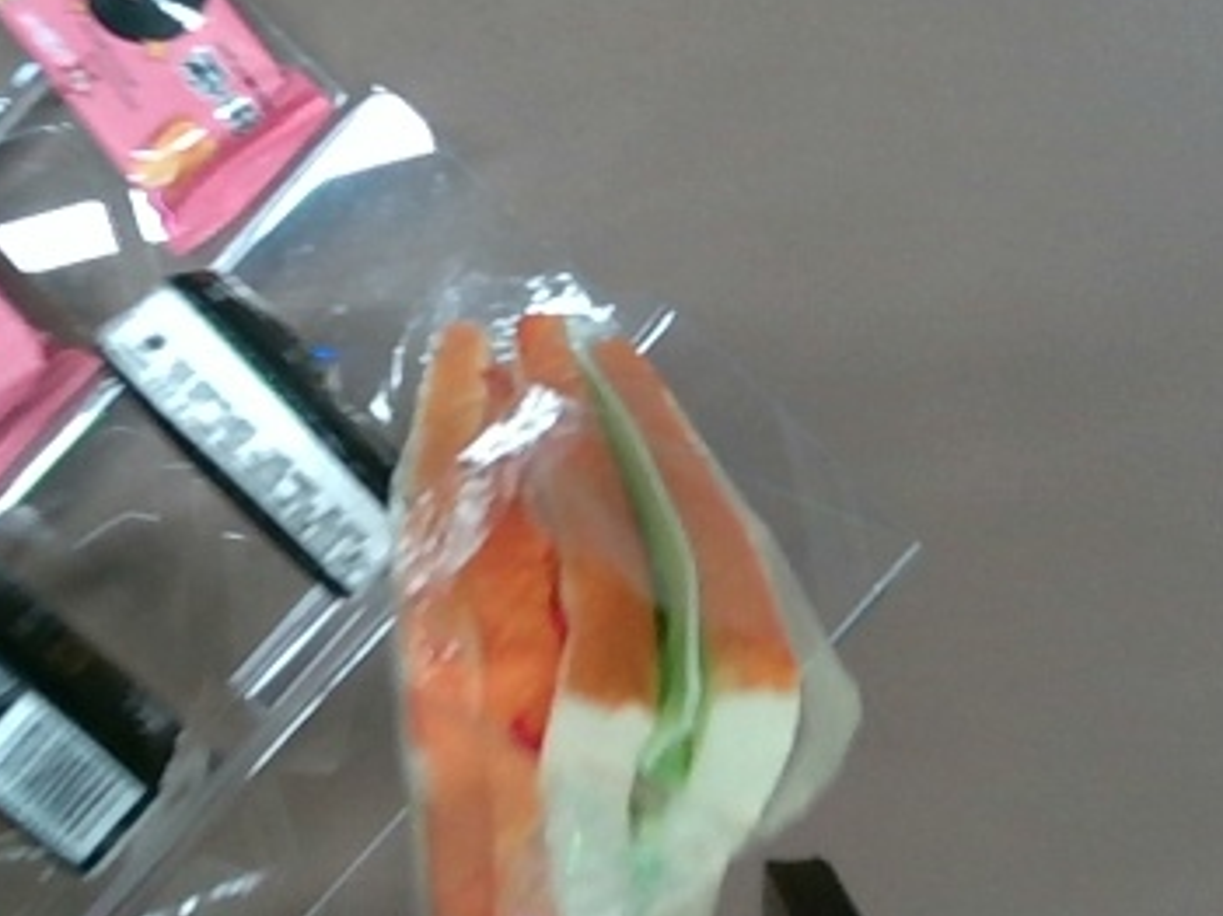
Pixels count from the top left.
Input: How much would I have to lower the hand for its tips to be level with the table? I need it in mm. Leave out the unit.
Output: 269
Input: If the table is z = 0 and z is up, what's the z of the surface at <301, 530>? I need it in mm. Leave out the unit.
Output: 142
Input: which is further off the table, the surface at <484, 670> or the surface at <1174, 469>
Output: surface at <484, 670>
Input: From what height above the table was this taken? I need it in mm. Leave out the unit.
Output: 422
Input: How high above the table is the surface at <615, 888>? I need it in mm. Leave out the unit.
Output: 227
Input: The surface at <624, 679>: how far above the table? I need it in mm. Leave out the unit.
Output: 252
